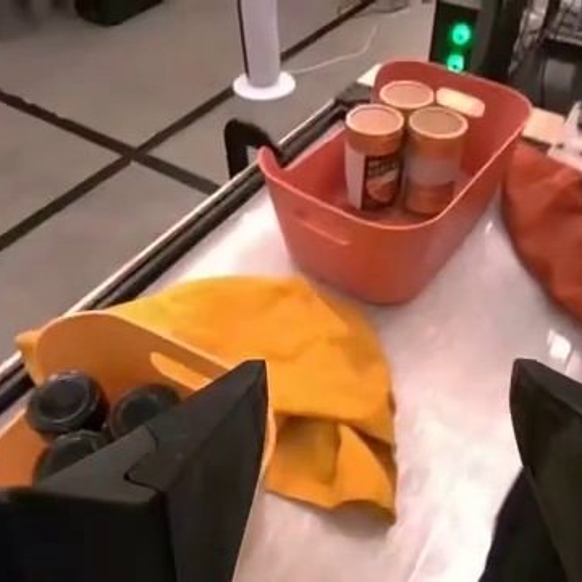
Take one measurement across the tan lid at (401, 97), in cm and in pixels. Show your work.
True size: about 5.7 cm
Edge pixels: (380, 97), (434, 97)
Size in pixels = 434 - 380 = 54 px
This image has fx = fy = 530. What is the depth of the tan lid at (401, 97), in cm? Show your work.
Depth = focal length * true size / size in pixels = 530 * 5.7 / 54 = 55.9 cm
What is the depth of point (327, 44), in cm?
279.6
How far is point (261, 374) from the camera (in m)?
0.099
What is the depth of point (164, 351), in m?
0.349
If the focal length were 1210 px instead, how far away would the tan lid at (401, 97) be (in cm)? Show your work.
Depth = focal length * true size / size in pixels = 1210 * 5.7 / 54 = 127.7 cm
